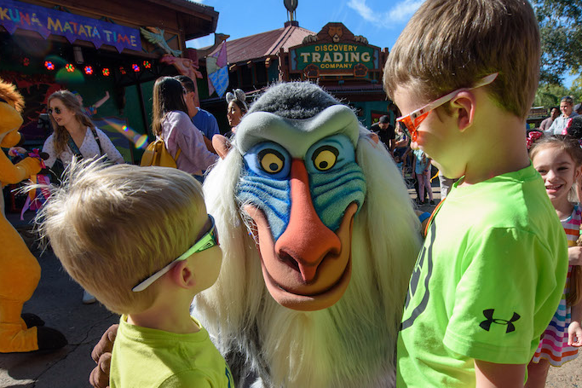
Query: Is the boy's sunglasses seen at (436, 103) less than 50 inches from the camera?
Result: yes
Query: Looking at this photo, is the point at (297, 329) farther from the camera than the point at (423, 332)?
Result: yes
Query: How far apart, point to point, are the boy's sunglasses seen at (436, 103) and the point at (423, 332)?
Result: 11.1 inches
